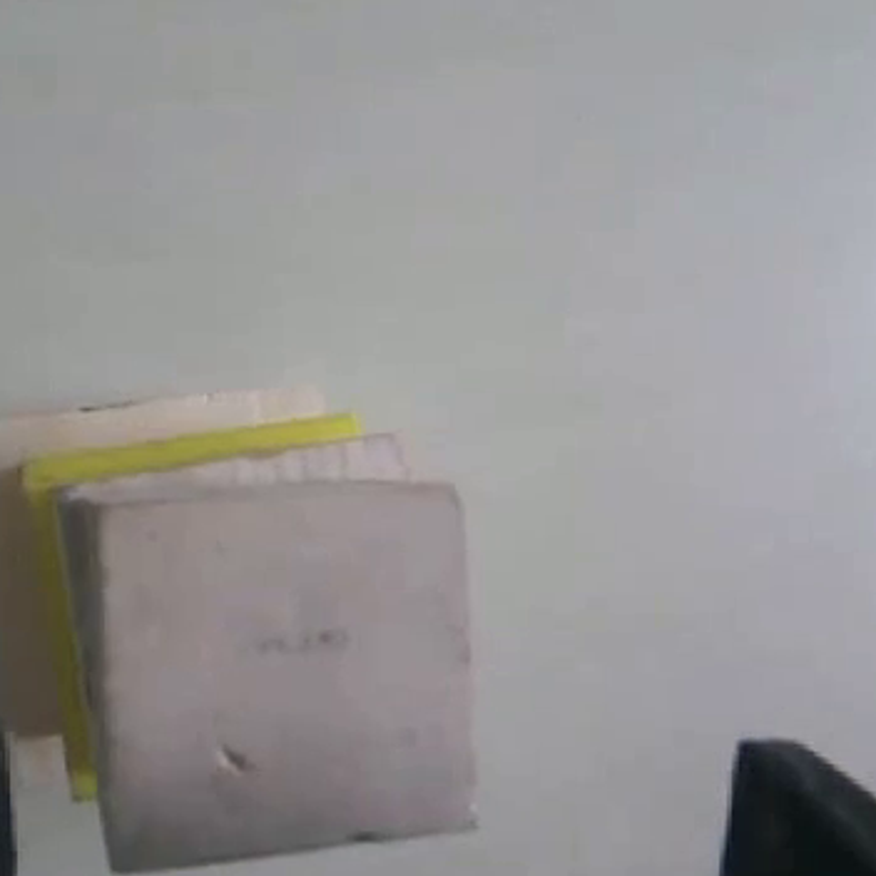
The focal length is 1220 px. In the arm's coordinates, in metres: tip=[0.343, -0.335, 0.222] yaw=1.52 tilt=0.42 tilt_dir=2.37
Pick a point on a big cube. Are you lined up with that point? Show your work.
Big cube: at (11, 578)
Where the gripper would land: (356, 790)
Gap right in the image ≈ -0.034 m
Gap up in the image ≈ 0.007 m
Image right, in the arm's axes = (cos(yaw), sin(yaw)) = (cos(1.52), sin(1.52)) = (0.051, 0.999)
Image up, in the arm's axes = (-sin(yaw), cos(yaw)) = (-0.999, 0.051)
Move = gap right × image right + gap up × image up = -0.034 × (0.051, 0.999) + 0.007 × (-0.999, 0.051) = (-0.009, -0.034) m
Target = tip + move = (0.343, -0.335) + (-0.009, -0.034) = (0.334, -0.369) m
Length of the move = √((-0.009)² + (-0.034)²) = 0.035 m
Lined up (within 0.02 m)? 0.035 ≥ 0.02, so no
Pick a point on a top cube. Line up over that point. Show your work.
Top cube: at (277, 673)
Where the gripper would land: (356, 790)
Gap right in the image ≈ -0.009 m
Gap up in the image ≈ 0.013 m
Image right, in the arm's axes = (cos(yaw), sin(yaw)) = (cos(1.52), sin(1.52)) = (0.051, 0.999)
Image up, in the arm's axes = (-sin(yaw), cos(yaw)) = (-0.999, 0.051)
Move = gap right × image right + gap up × image up = -0.009 × (0.051, 0.999) + 0.013 × (-0.999, 0.051) = (-0.013, -0.008) m
Target = tip + move = (0.343, -0.335) + (-0.013, -0.008) = (0.330, -0.343) m
Length of the move = √((-0.013)² + (-0.008)²) = 0.015 m
Lined up already (within 0.02 m)? 0.015 < 0.02, so yes
